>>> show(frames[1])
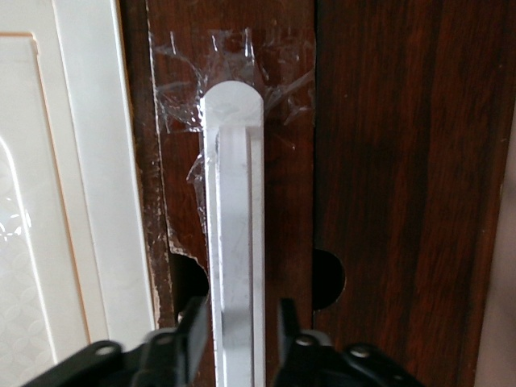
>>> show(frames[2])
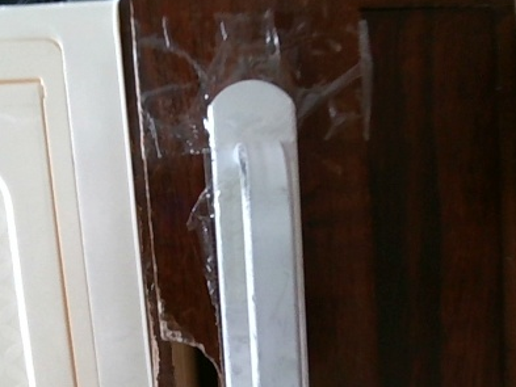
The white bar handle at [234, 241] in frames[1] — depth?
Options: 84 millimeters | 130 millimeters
130 millimeters
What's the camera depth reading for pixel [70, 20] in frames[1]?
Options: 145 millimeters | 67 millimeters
145 millimeters
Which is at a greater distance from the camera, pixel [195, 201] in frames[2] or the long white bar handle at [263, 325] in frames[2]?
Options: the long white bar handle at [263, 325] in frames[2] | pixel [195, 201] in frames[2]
pixel [195, 201] in frames[2]
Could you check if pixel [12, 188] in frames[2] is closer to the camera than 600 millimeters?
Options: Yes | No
Yes
